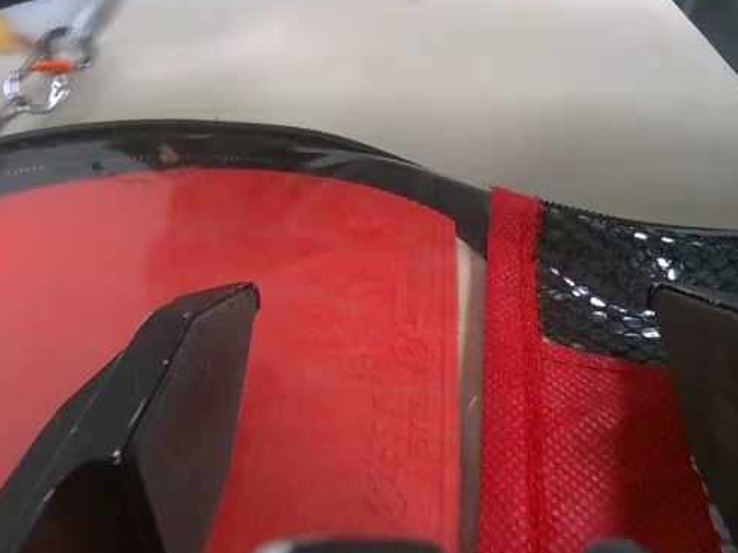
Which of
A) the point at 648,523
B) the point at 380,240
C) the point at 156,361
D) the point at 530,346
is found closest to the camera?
the point at 156,361

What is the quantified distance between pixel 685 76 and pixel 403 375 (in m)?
0.217

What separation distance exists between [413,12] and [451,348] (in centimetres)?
24.0

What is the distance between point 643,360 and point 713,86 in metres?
0.185

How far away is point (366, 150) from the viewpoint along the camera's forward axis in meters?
0.184

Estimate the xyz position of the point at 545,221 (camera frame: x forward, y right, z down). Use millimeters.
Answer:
(149, 45, -14)

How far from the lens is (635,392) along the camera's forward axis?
11.5cm

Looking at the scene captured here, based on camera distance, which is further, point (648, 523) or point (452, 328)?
point (452, 328)

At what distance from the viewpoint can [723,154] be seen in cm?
20.4

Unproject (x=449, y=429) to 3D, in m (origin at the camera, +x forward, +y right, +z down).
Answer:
(0.110, 0.015, 0.028)

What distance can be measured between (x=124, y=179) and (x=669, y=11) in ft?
0.963

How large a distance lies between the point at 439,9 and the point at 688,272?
22.8cm

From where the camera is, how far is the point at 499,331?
12.8cm

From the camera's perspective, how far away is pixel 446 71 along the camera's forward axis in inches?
9.99

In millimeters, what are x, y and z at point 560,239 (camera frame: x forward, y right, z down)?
(144, 47, -9)

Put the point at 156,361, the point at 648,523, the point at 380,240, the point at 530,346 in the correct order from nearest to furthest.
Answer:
the point at 156,361 < the point at 648,523 < the point at 530,346 < the point at 380,240

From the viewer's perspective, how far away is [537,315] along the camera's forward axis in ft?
0.430

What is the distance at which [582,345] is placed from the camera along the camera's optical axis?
125 mm

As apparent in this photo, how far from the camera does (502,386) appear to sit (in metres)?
0.116

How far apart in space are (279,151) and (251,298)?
0.096 meters

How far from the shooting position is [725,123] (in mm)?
222

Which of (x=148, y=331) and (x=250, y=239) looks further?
(x=250, y=239)

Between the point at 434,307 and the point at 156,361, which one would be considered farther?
the point at 434,307
